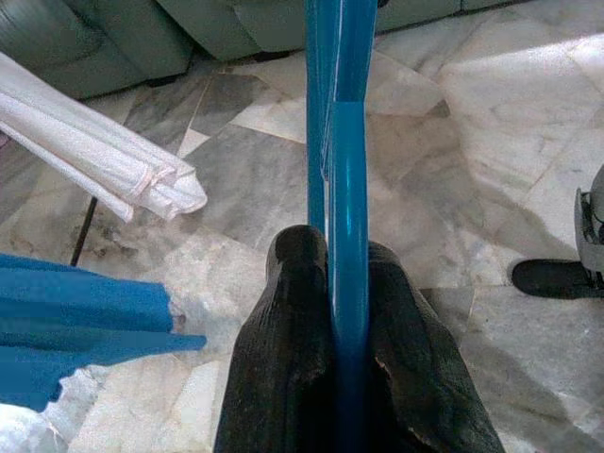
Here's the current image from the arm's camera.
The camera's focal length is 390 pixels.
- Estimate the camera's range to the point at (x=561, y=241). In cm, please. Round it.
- Close to 68 cm.
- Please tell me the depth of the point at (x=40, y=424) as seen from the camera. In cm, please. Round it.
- Depth: 94 cm.
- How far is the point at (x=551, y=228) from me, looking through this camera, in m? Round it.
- I'd say 0.70 m.
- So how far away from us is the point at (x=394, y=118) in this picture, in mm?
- 913 mm, roughly.
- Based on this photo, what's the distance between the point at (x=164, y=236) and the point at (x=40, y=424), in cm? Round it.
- About 54 cm.
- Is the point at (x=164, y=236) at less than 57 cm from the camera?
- No
